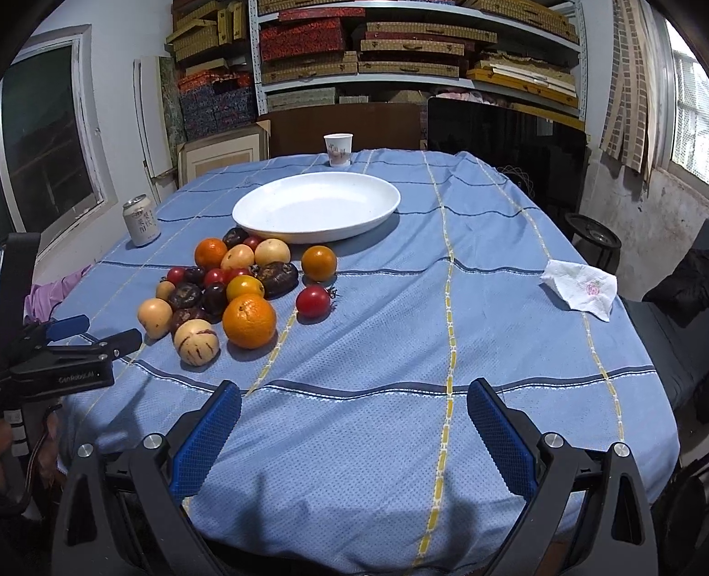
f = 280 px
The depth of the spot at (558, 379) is 17.5 cm.
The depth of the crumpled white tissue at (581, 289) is 23.3 cm.
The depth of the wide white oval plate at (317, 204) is 45.6 cm.
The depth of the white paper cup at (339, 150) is 64.5 cm.
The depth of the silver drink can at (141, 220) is 39.8 cm.
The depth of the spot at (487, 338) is 21.9 cm.
